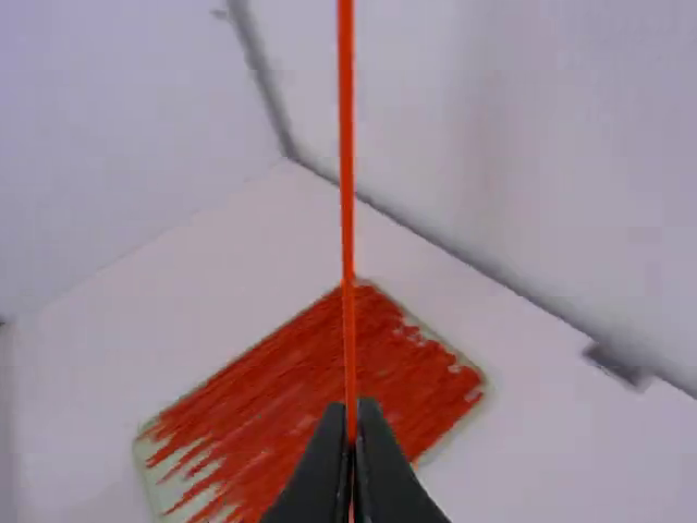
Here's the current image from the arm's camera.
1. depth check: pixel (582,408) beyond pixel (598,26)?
yes
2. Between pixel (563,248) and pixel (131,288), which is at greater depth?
pixel (131,288)
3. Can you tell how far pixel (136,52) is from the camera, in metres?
0.689 m
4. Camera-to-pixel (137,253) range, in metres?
0.819 m
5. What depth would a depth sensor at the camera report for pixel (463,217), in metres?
0.600 m
